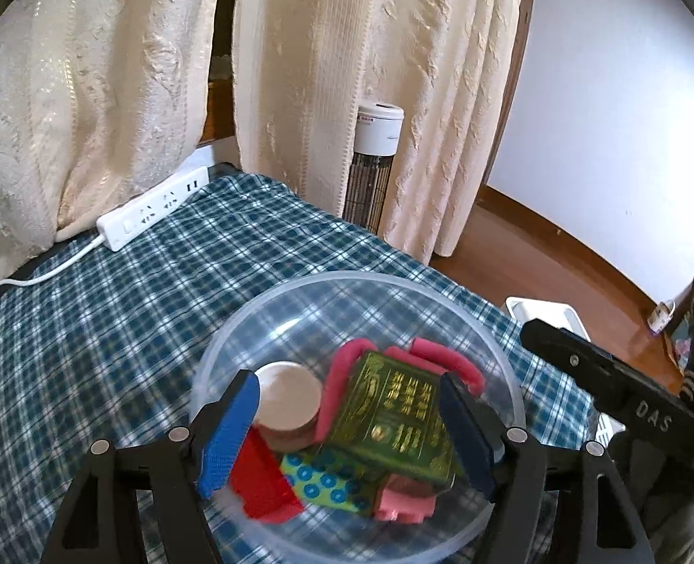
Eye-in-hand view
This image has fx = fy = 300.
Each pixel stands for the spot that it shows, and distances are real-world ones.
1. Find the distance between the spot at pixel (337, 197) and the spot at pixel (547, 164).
217.6 centimetres
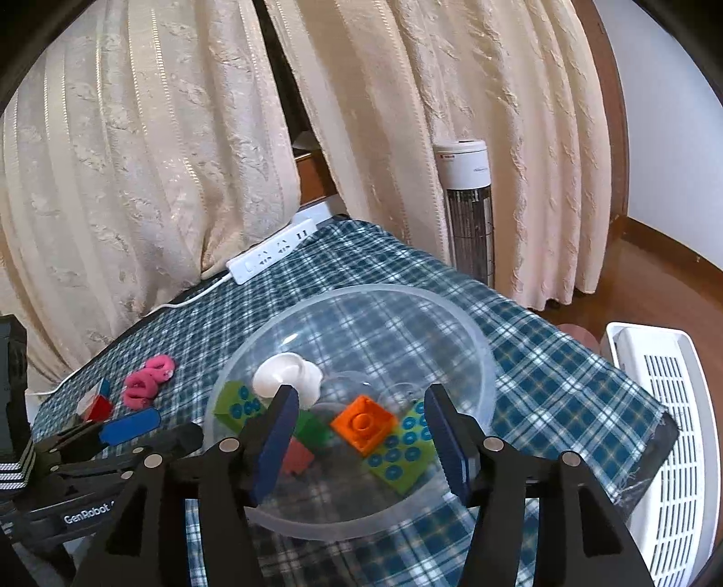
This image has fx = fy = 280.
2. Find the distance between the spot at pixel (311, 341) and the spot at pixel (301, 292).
11.0 centimetres
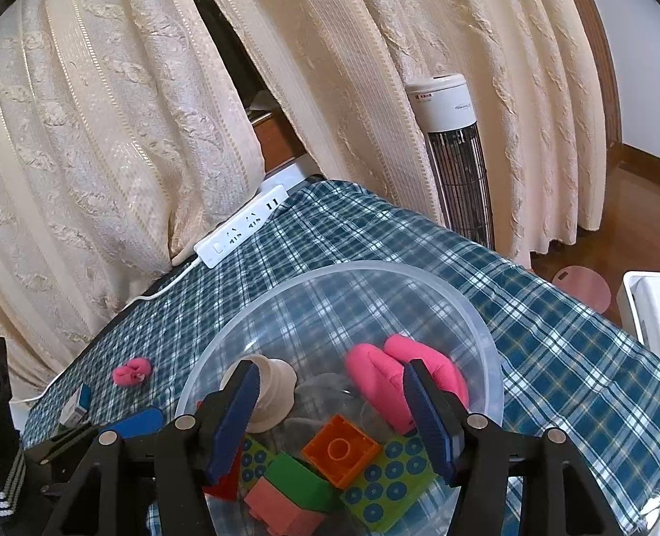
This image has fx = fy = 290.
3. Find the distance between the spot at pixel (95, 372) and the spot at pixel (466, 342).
60.2 centimetres
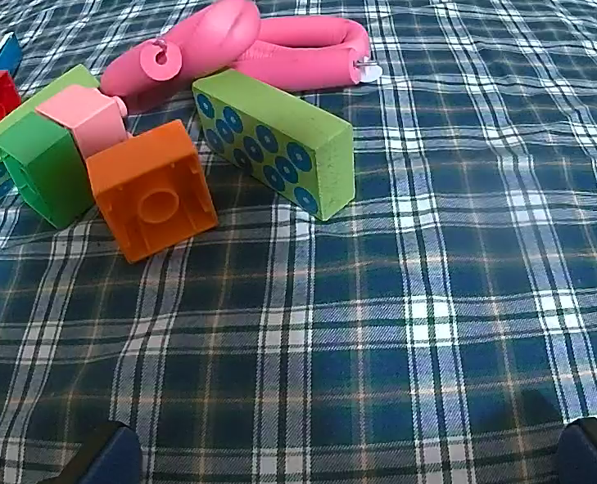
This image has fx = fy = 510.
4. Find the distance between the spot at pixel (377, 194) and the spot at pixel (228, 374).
7.5 centimetres
